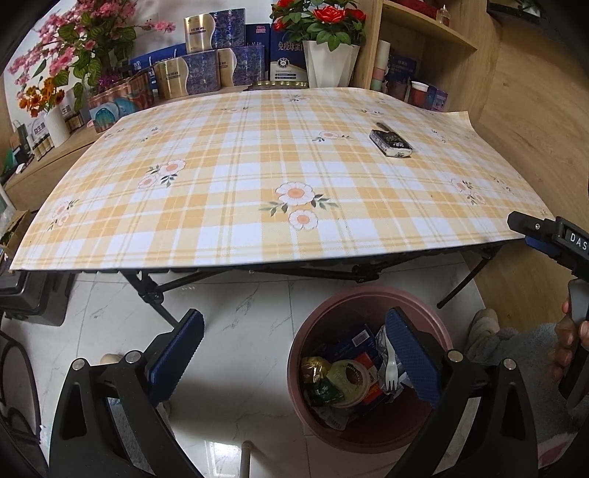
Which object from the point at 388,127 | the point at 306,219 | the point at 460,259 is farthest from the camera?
the point at 460,259

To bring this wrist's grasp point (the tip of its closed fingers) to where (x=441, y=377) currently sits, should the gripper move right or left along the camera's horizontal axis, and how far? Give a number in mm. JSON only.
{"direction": "right", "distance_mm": 50}

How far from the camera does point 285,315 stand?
651 millimetres

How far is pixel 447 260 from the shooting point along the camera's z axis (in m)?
0.806

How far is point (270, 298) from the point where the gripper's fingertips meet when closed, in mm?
575

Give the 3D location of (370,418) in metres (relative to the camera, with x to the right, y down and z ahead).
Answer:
(0.139, 0.312, 0.299)

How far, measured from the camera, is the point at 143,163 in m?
0.270

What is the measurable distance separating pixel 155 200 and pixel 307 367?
0.324m

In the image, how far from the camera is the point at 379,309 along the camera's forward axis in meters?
0.368

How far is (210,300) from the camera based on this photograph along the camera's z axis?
0.666 m

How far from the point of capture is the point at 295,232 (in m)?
0.196

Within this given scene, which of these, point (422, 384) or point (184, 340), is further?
point (184, 340)

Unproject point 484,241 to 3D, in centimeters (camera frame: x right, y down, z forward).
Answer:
(23.6, -0.3, 20.5)

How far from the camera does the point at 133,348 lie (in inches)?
20.66

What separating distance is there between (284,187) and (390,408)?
408 mm

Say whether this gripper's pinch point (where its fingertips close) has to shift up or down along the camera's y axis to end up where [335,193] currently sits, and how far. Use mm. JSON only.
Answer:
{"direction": "up", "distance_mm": 89}

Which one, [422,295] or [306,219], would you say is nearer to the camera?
[306,219]

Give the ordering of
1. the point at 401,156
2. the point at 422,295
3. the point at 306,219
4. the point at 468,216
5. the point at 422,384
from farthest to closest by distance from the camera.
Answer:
the point at 422,295, the point at 401,156, the point at 468,216, the point at 306,219, the point at 422,384

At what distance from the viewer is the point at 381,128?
1.234ft

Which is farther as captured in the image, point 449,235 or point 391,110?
point 391,110

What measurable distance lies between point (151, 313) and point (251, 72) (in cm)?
91.0

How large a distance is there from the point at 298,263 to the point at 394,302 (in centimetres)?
24.4

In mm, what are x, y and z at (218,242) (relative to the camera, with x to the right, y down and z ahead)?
(-63, -2, 185)

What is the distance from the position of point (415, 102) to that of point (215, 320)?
3.303 ft

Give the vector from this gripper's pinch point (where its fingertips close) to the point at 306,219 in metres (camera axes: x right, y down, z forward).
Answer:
(0.012, -0.057, 0.076)

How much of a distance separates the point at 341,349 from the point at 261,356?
0.933 ft

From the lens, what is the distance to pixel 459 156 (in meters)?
0.355
